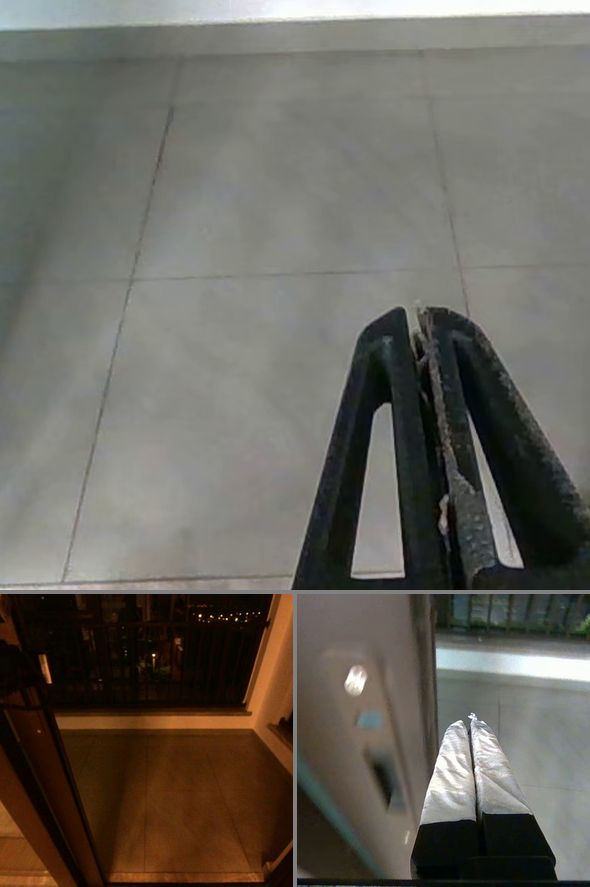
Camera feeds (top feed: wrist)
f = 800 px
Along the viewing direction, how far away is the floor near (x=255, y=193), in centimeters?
153.4 cm.

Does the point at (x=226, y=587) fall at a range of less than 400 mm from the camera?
No.

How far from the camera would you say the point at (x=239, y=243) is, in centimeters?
144.6 cm.

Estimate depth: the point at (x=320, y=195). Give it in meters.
1.518 m.

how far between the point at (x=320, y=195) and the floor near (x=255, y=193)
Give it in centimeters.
12.4 cm.

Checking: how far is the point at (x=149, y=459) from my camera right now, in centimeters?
115.8 cm.

